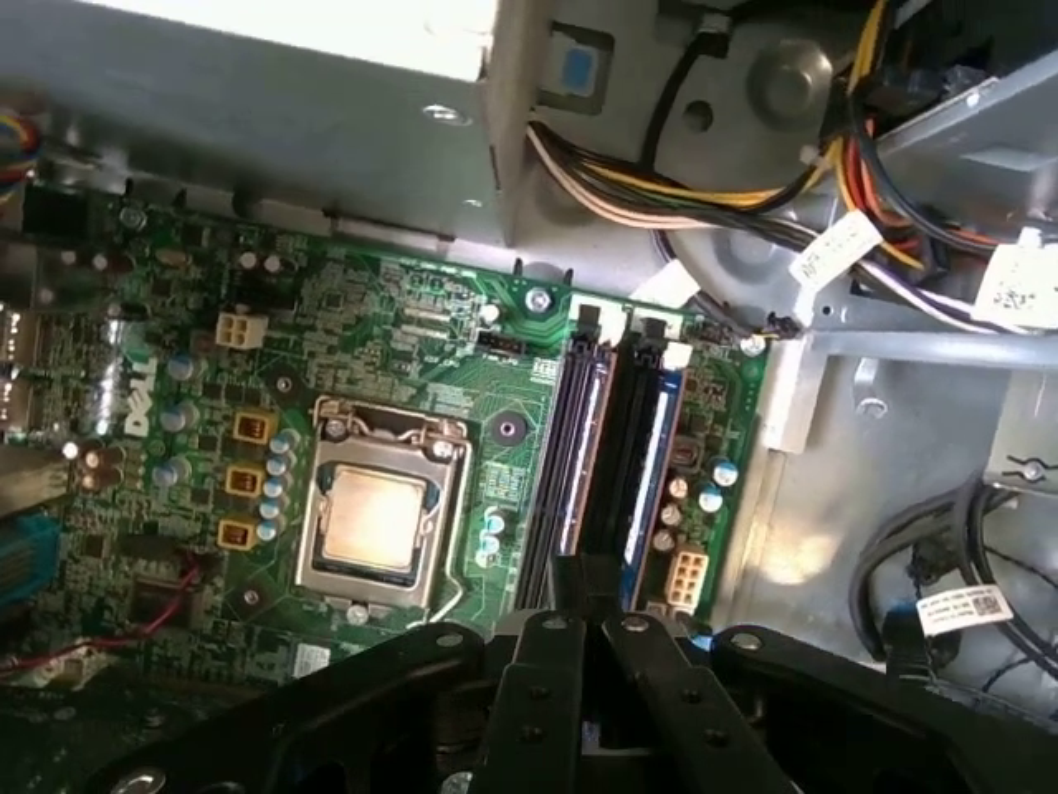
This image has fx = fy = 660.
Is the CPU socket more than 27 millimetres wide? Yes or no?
yes
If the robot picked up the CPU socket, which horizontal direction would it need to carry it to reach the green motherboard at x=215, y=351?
left
